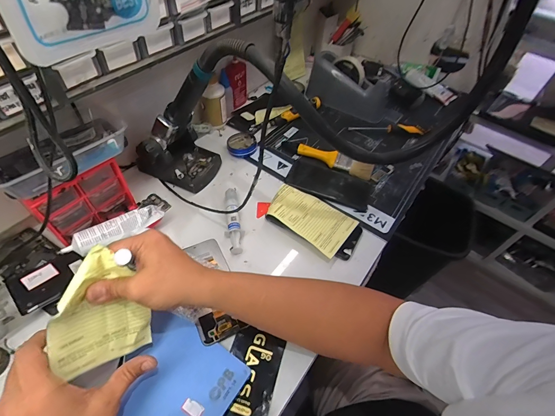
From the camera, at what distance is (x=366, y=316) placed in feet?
1.231

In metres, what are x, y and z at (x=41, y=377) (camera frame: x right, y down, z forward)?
(-0.212, 0.152, 0.271)

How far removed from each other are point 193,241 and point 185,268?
0.627 feet

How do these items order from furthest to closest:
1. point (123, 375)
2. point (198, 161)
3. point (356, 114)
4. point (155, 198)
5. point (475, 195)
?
point (475, 195) → point (356, 114) → point (198, 161) → point (155, 198) → point (123, 375)

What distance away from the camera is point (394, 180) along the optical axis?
0.632 metres

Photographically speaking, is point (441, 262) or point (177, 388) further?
point (441, 262)

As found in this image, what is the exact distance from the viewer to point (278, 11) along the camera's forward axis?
0.738 feet

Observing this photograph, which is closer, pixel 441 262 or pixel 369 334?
pixel 369 334

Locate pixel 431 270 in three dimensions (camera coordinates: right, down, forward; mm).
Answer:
(452, 185, 889)

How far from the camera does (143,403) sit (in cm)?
35.4

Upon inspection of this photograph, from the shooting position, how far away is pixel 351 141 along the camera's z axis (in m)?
0.700

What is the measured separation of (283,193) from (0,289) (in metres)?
0.432

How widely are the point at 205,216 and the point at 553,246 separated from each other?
1449 mm

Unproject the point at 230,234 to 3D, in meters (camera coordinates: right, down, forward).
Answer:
(-0.079, 0.044, 0.506)

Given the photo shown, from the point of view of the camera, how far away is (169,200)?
0.554 m

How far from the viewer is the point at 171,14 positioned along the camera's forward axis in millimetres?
394

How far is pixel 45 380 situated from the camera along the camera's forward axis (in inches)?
10.67

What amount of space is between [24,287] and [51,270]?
35mm

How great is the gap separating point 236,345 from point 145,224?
24.4 centimetres

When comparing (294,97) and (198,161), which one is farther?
(198,161)

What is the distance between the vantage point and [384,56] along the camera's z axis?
976 millimetres

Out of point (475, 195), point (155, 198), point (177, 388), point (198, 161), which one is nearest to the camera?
point (177, 388)
